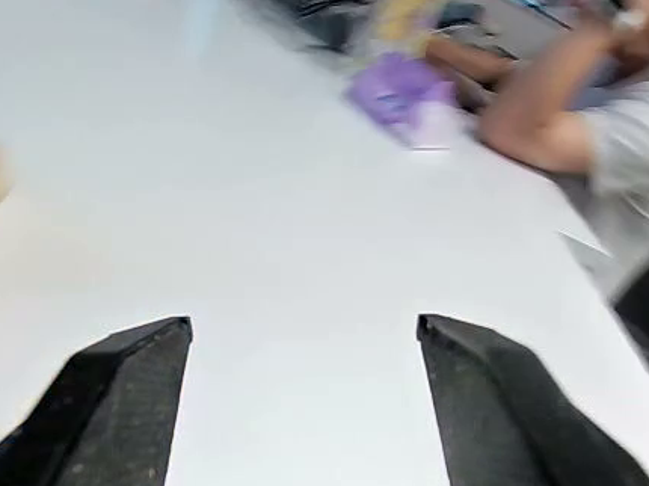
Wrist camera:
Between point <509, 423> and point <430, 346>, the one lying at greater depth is point <430, 346>.
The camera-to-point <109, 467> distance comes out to 6.2cm.
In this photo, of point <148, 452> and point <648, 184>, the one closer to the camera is point <148, 452>.
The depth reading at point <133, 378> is 7.1cm.
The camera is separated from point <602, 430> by 5.8cm.
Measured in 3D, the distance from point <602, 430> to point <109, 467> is 6.8cm.
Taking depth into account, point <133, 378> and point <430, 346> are 5.7cm apart.
